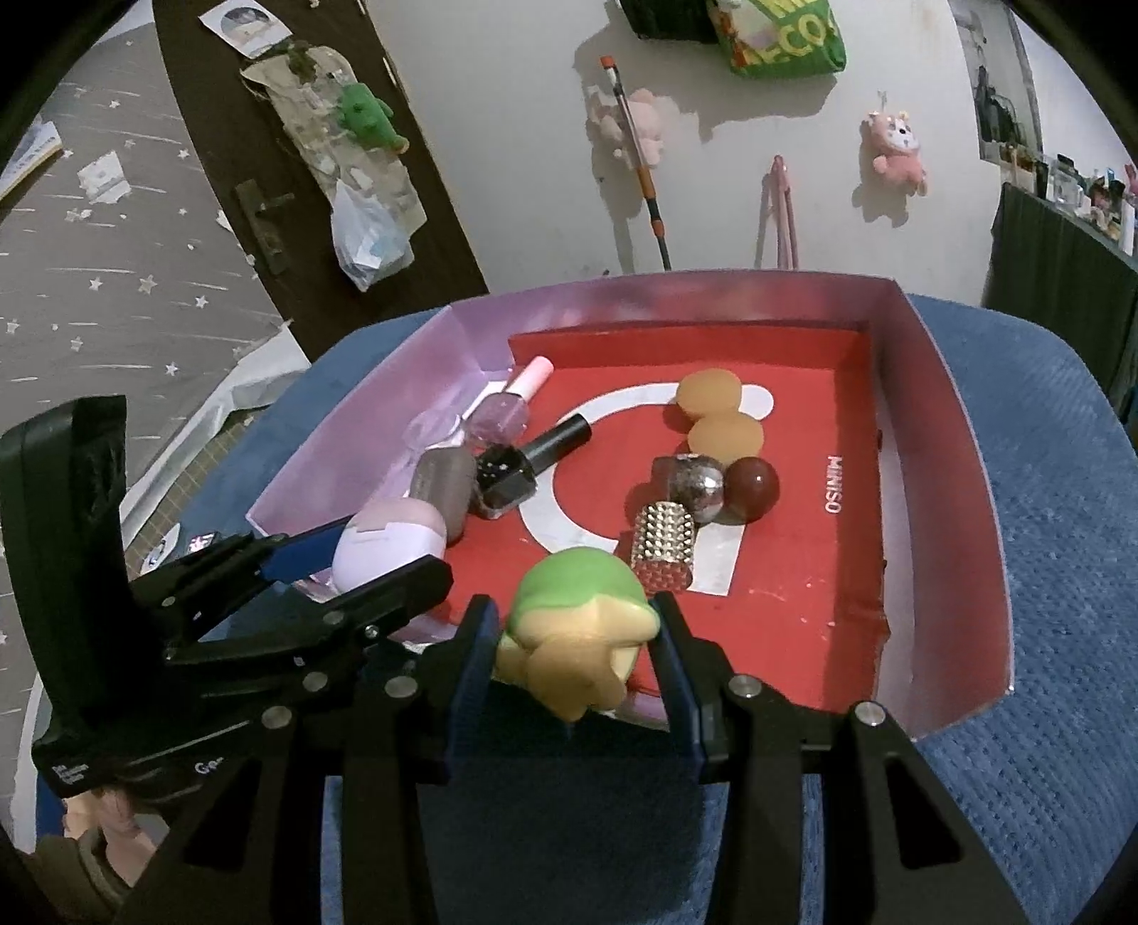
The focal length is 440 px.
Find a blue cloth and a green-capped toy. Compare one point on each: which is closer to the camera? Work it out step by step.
Blue cloth: pixel (590, 827), depth ~ 12.1 cm
Green-capped toy: pixel (582, 617), depth ~ 9.8 cm
Depths: 9.8 < 12.1
Closer to the camera: green-capped toy
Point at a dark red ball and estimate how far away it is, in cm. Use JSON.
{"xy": [748, 479], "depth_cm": 17.3}
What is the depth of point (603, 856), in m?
0.112
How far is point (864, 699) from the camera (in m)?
0.115
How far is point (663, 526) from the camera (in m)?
0.172
